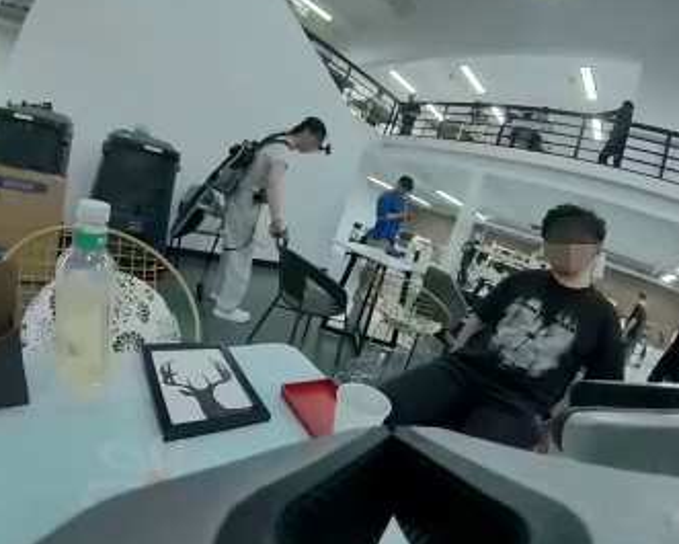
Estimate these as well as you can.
[INFO] farther from lens, point (630, 460) or the cup at (360, 405): cup at (360, 405)
[INFO] distance point (636, 179) to the cup at (360, 405) (feet): 15
[INFO] point (228, 109) depth (from camera) (feet): 9
[INFO] camera range to point (587, 284) (feet): 3
[INFO] Euclidean point (126, 85)–point (630, 460) (feet): 11
[INFO] distance between point (228, 109) and point (587, 284) (feet): 10
